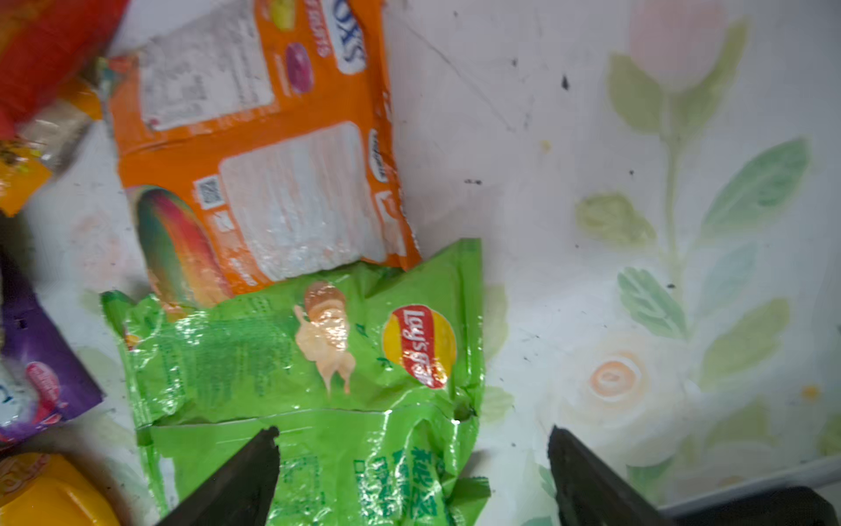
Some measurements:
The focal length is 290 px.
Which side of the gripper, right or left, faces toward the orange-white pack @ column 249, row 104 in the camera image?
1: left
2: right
1: left
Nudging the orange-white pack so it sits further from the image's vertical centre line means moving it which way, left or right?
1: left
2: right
1: left
